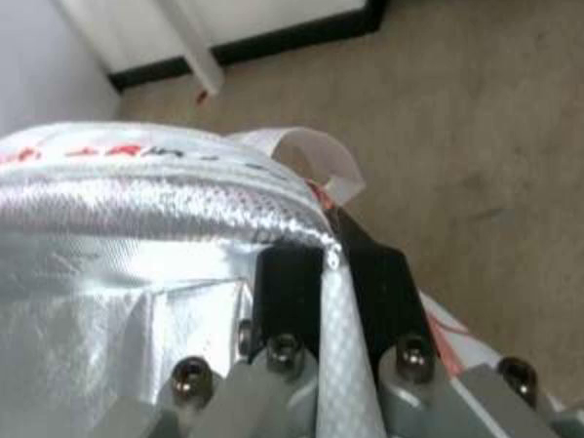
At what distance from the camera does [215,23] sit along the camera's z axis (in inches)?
47.25

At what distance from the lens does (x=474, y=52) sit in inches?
34.48

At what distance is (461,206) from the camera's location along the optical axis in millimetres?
737

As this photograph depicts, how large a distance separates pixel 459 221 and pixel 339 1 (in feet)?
1.618

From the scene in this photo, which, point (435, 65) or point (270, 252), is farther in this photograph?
point (435, 65)

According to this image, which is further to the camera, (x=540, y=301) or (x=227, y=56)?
(x=227, y=56)

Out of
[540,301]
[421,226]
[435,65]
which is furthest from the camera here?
[435,65]

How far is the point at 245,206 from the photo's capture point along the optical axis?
0.414 ft

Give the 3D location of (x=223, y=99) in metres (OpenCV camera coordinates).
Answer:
(-0.177, -0.232, 1.221)

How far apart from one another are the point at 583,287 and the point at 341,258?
1.947ft

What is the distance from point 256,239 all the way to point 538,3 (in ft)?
2.984

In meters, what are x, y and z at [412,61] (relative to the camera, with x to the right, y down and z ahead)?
(0.239, -0.233, 0.939)

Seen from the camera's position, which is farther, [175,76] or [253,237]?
[175,76]

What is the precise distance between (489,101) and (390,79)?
0.680 feet

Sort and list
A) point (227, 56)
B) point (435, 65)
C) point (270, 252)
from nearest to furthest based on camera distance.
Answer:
1. point (270, 252)
2. point (435, 65)
3. point (227, 56)

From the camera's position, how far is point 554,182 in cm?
68.2

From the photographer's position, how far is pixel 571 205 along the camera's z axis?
25.72 inches

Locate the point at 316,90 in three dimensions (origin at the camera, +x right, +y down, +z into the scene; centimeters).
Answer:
(5.3, -21.3, 104.6)

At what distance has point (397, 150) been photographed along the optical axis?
0.854 meters

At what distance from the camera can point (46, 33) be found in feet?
4.338

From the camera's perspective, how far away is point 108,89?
4.919 ft

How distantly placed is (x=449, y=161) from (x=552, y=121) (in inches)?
6.13

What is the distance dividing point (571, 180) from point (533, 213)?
0.062 meters
